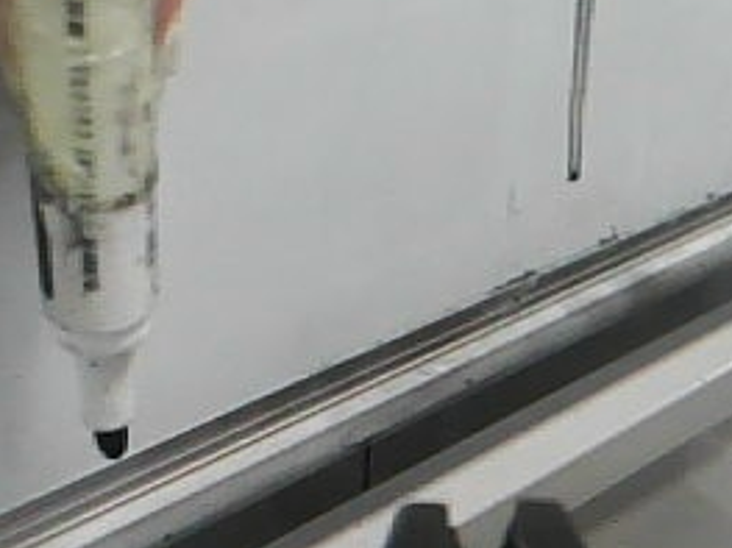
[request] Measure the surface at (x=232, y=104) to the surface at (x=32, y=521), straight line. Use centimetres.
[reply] 7.6
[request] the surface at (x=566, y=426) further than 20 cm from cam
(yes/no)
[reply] yes
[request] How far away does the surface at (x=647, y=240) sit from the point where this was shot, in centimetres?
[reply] 29.9
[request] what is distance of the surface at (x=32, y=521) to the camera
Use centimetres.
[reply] 23.2
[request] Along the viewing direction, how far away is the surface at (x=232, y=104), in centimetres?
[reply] 21.3
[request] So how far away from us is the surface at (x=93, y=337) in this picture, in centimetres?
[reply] 18.4
